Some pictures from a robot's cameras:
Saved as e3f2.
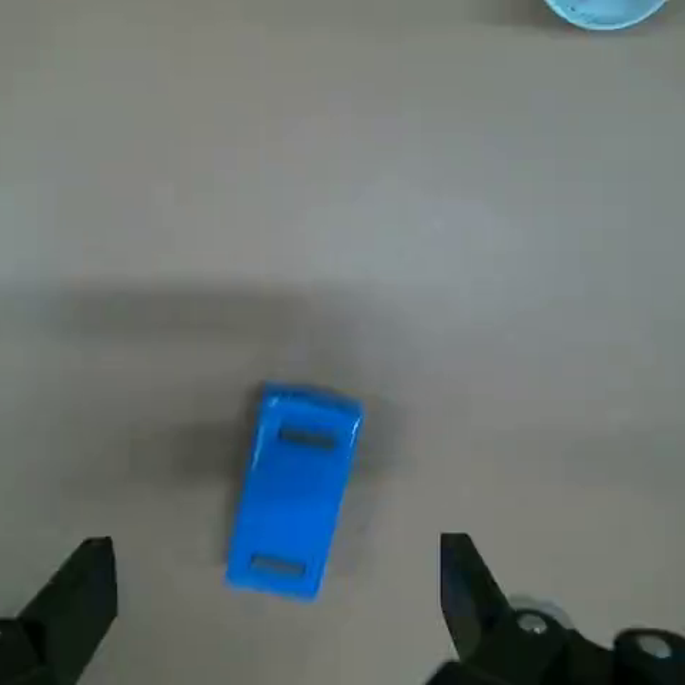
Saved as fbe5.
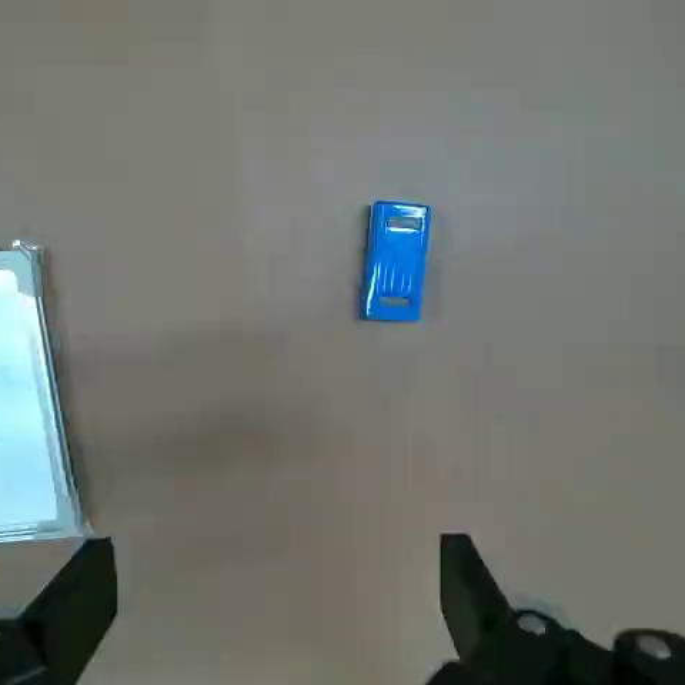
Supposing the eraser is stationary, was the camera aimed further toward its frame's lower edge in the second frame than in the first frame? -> yes
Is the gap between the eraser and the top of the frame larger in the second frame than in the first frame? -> no
